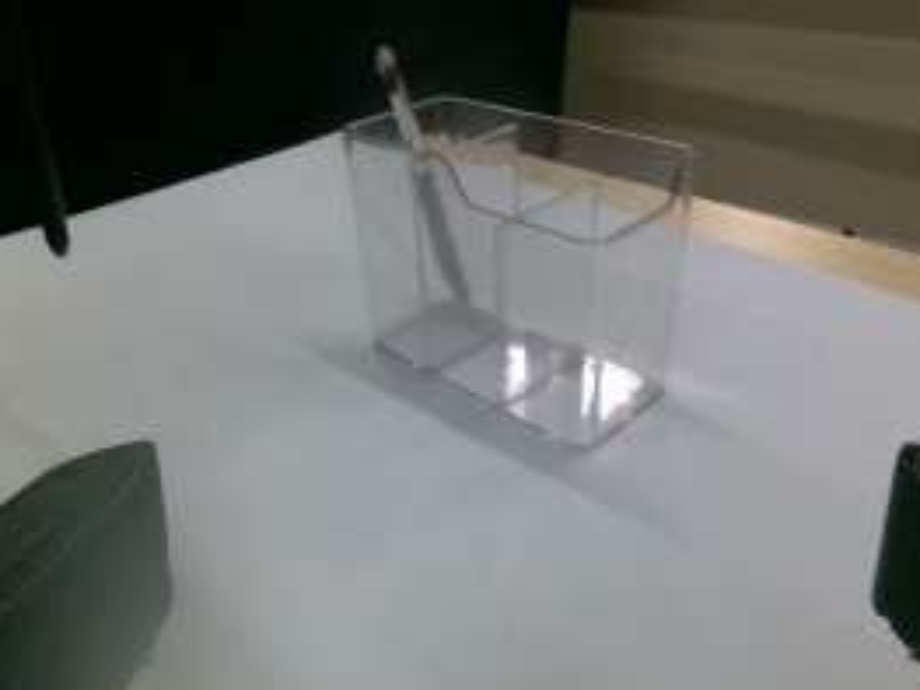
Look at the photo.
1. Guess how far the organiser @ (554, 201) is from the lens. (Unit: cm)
I'd estimate 29.7 centimetres.
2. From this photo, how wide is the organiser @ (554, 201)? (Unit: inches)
5.1 inches wide.
